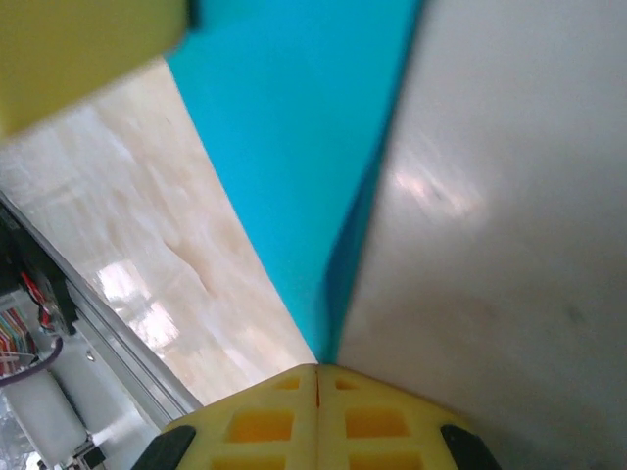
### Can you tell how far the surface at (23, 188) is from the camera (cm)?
25.6 centimeters

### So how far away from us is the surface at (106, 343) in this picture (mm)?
270 millimeters

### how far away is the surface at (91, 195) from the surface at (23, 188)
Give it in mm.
141 millimeters

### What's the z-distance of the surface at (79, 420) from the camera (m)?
0.651 meters

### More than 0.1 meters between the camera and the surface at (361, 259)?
no

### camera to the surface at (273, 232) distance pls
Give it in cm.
8.5 centimeters

